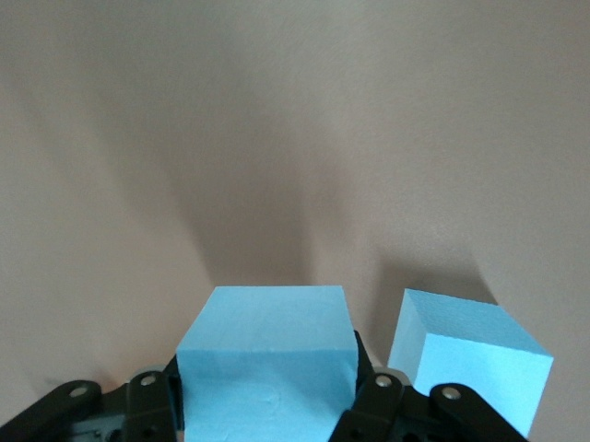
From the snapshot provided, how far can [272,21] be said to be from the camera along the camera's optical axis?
0.208m

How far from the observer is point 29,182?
24.7cm

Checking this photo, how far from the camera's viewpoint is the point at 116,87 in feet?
0.745

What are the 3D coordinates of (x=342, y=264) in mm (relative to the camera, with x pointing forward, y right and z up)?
(231, 29, -26)

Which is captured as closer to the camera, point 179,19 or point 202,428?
point 202,428

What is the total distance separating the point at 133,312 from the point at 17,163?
0.131 m

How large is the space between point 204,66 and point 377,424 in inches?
8.30

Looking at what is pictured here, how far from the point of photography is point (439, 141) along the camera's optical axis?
0.210 metres

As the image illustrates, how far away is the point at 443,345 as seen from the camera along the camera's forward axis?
0.172 metres

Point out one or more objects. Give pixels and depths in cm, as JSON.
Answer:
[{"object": "light blue block", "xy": [264, 354], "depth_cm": 11.7}]

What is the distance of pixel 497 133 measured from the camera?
8.07 inches

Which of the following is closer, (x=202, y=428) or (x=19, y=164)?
(x=202, y=428)

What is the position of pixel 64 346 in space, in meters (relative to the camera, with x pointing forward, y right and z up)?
(0.270, -0.177, -0.093)

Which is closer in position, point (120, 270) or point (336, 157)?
point (336, 157)

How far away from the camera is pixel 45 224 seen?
252mm

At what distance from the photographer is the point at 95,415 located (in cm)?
10.4

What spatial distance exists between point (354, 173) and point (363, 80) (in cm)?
5.4

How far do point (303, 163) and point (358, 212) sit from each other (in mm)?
45
